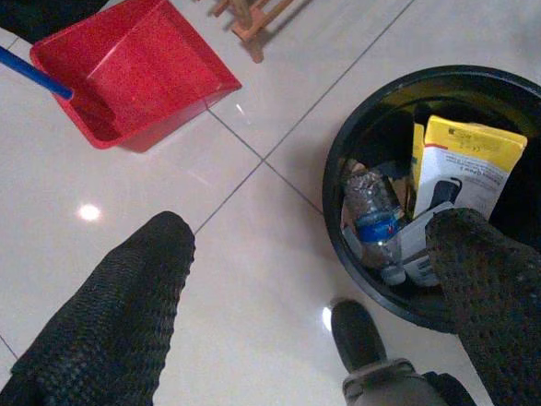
[INFO] the spot at (x=240, y=229) z distance from camera: 650 mm
[INFO] camera range to the spot at (x=499, y=364): 69 mm
[INFO] the yellow-and-white box located at (x=463, y=167) z distance from camera: 452 mm
